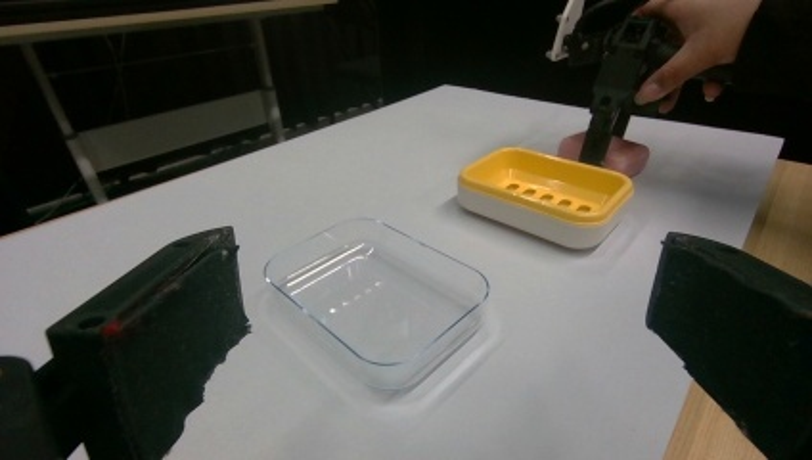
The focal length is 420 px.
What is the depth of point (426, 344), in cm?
25.0
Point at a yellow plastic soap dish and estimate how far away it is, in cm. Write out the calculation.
Location: (519, 202)
Opposite edges: (461, 176), (619, 216)
Size in pixels = sqrt((619 - 461)^2 + (216 - 176)^2) = 163 px
Actual size ≈ 12.8 cm
Depth = focal length * actual size / size in pixels = 420 * 12.8 / 163 = 33.0 cm
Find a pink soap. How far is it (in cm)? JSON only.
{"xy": [627, 154], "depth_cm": 41.2}
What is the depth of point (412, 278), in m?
0.303
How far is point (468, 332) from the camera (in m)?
0.243
